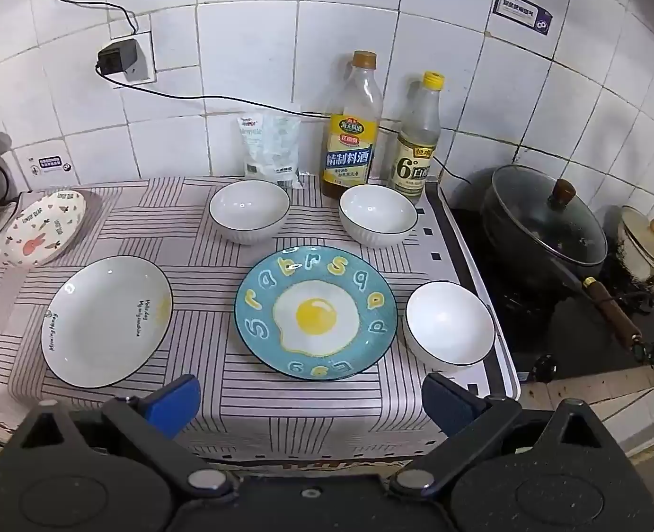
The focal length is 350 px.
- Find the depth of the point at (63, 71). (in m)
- 0.411 m
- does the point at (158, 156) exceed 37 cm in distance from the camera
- Yes
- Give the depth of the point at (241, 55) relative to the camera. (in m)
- 0.468 m
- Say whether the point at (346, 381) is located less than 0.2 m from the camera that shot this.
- No
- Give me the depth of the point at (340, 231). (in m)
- 0.554 m
